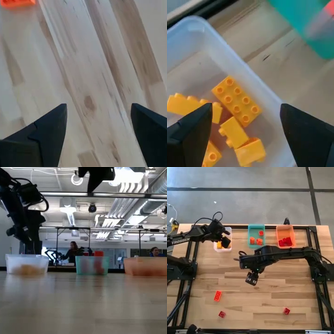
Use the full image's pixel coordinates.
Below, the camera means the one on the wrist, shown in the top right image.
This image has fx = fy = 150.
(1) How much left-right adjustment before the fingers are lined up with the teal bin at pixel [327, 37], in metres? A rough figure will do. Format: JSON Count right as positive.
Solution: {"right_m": 0.12}
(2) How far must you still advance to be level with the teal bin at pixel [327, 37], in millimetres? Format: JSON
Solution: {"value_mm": 120}
